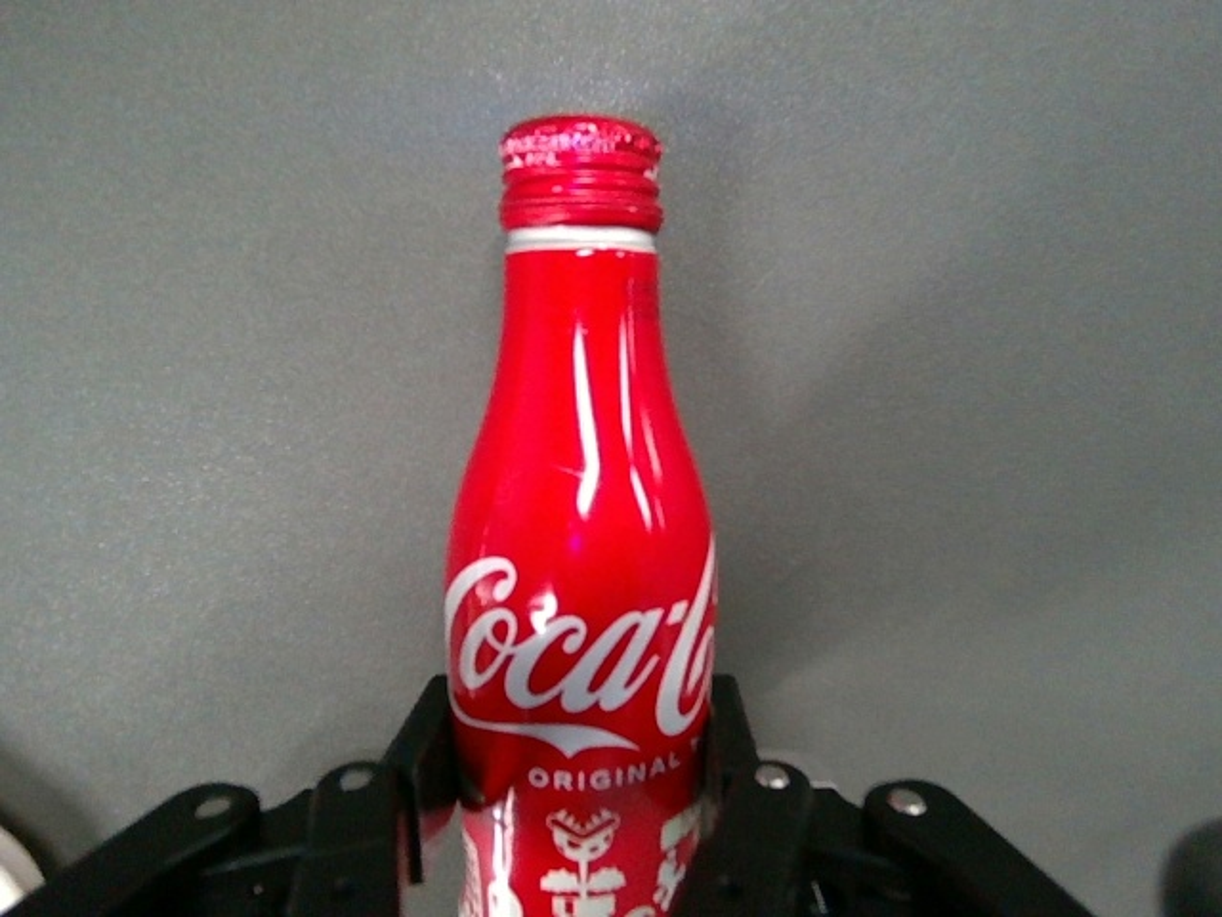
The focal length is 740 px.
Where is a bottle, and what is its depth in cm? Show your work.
Location: (583, 562)
Edges: (455, 515), (709, 515)
Span in the image = 709 − 455 = 254 px
Physical span ≈ 4.3 cm
Depth = focal length × physical span / span in the image = 740 × 4.3 / 254 = 12.5 cm
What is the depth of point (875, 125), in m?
0.155
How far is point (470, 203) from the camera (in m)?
0.152
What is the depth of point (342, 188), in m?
0.150
